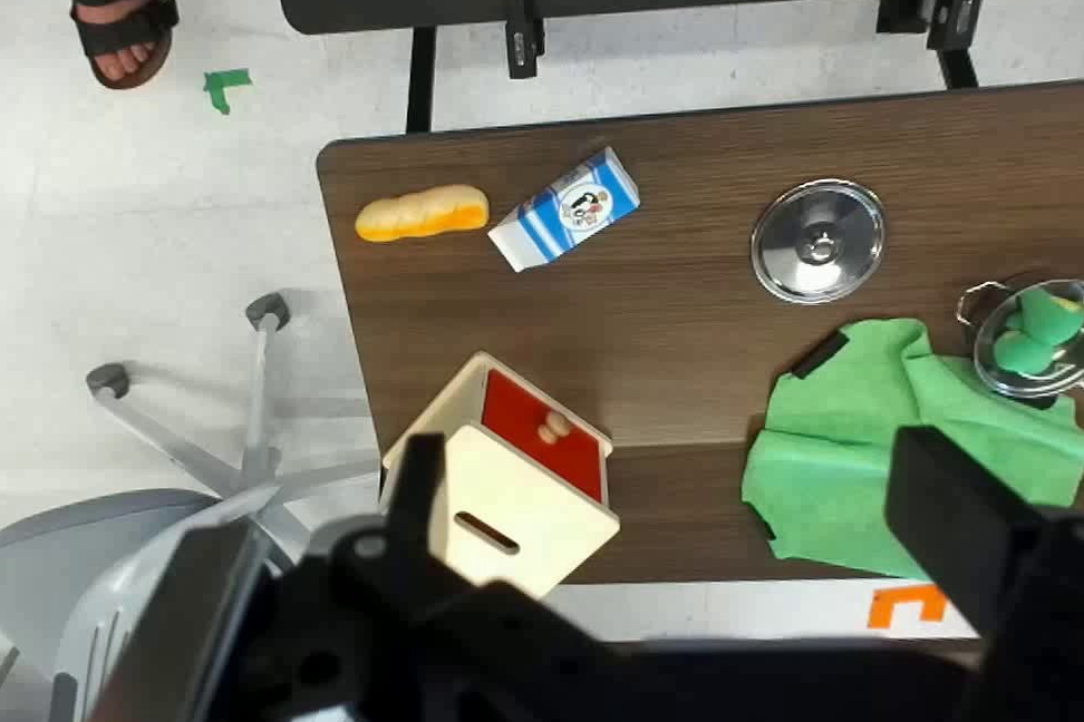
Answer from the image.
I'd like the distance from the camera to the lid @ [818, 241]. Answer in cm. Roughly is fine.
61 cm, roughly.
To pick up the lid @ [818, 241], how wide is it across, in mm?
Just about 97 mm.
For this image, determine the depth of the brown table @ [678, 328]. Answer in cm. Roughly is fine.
Close to 65 cm.
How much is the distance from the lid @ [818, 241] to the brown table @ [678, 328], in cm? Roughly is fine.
It comes to 12 cm.
